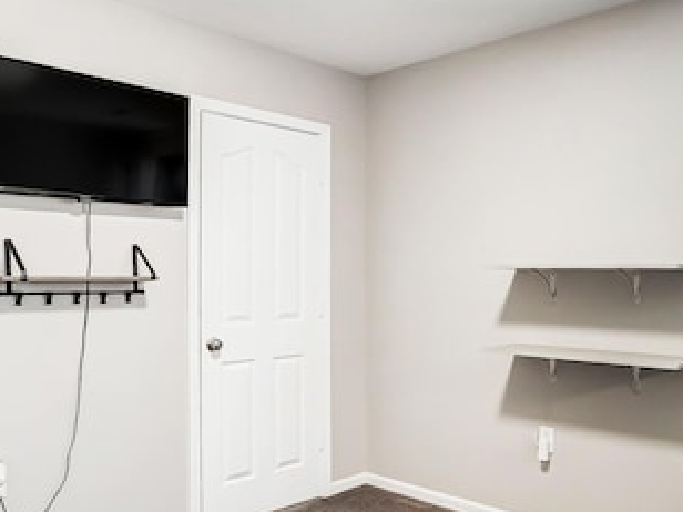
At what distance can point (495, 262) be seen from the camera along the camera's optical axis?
3429 millimetres

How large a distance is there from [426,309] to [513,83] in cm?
133

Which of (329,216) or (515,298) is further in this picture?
(329,216)

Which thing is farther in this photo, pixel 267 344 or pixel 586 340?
pixel 267 344

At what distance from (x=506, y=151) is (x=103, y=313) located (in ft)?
6.69

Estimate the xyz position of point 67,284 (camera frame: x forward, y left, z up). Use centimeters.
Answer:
(305, 110, -13)

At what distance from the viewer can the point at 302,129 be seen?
3902 millimetres

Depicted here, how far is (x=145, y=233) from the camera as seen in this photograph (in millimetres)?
3299

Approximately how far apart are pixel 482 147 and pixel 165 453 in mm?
2179

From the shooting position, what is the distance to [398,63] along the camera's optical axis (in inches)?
154

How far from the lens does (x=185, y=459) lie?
3.37m

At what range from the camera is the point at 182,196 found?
11.0 feet

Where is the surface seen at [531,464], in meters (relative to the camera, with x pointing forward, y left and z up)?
(3.22, -0.96, -1.05)

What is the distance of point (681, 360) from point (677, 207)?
0.65 m

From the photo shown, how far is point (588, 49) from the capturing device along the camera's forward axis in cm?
302

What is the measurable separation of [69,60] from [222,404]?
1707 mm

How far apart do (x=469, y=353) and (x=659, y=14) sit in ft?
6.23

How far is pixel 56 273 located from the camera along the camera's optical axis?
3.03 meters

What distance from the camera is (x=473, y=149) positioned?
3.57 meters

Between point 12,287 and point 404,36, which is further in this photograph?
point 404,36

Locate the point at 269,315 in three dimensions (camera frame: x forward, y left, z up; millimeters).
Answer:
(3750, 360, -330)
